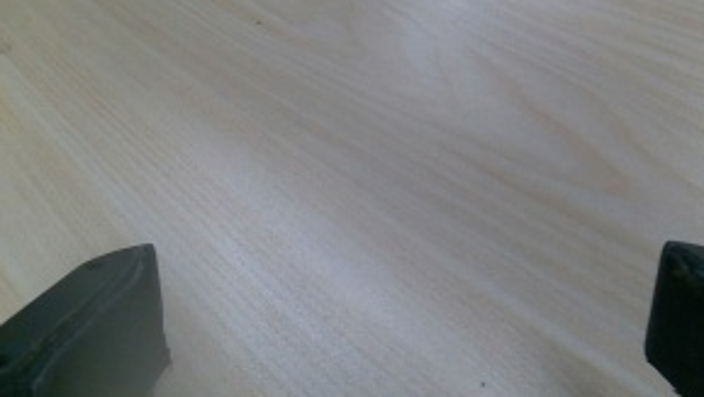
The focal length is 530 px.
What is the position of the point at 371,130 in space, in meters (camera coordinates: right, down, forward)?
(0.006, -0.021, 0.162)

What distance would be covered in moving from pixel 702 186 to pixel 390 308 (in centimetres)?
9.1

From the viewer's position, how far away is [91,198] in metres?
0.155

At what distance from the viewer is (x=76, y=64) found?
19.3cm

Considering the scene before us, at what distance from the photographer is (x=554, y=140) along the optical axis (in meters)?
0.154

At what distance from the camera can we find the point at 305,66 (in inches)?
7.16

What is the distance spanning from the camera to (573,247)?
133 mm

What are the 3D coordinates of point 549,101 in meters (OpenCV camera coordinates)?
(0.061, -0.030, 0.164)

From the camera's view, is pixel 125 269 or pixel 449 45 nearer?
pixel 125 269

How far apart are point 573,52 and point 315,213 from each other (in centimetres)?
10.2

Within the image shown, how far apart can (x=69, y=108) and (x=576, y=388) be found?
173 mm

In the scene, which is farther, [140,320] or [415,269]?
[415,269]

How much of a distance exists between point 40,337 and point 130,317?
0.059ft

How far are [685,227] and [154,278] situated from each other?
127 mm

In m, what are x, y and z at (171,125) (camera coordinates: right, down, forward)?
(-0.057, -0.023, 0.170)

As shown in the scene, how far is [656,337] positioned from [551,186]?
6.3 centimetres

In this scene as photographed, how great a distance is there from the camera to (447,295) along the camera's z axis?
0.127 meters

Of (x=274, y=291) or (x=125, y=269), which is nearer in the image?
(x=125, y=269)

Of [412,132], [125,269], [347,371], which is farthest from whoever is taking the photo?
[412,132]

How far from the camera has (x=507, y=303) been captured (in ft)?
0.410

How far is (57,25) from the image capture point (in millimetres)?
208

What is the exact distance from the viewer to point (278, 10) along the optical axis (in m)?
0.202

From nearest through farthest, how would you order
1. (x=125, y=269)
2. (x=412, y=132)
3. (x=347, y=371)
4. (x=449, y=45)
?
1. (x=125, y=269)
2. (x=347, y=371)
3. (x=412, y=132)
4. (x=449, y=45)
